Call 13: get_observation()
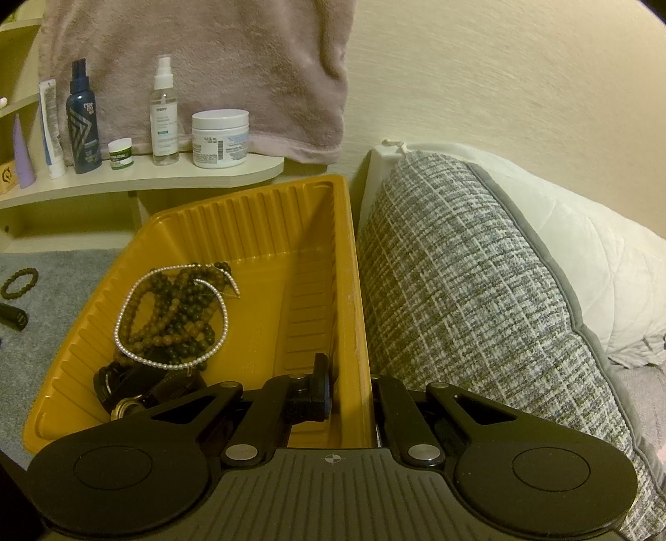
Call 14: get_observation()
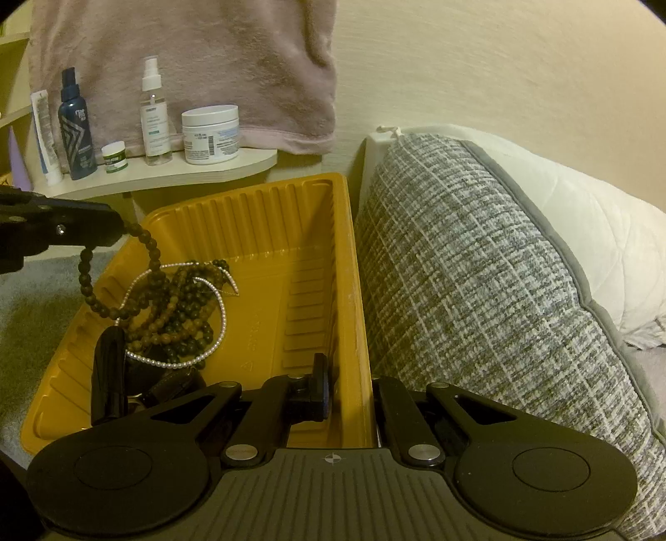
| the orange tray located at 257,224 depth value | 263 mm |
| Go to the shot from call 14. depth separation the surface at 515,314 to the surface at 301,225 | 115 mm |
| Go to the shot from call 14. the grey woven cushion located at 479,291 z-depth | 165 mm |
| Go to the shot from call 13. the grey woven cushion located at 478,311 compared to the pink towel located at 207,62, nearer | The grey woven cushion |
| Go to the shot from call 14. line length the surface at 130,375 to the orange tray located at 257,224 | 164 mm |
